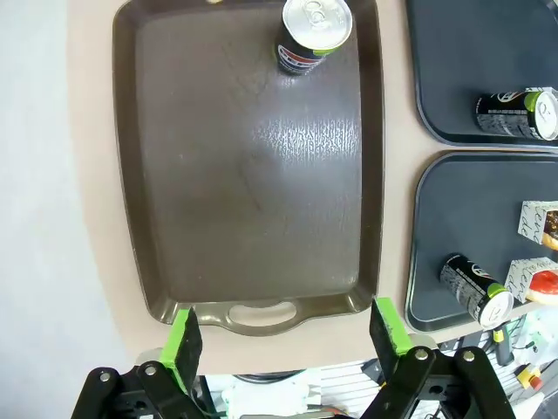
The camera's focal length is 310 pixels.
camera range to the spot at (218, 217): 35.4cm
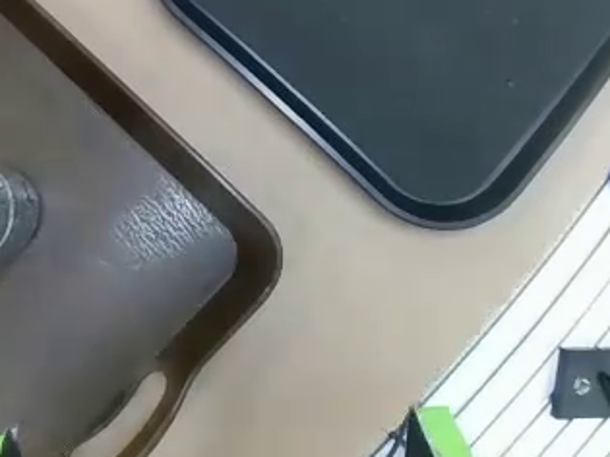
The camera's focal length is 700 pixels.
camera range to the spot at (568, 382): 57.5cm
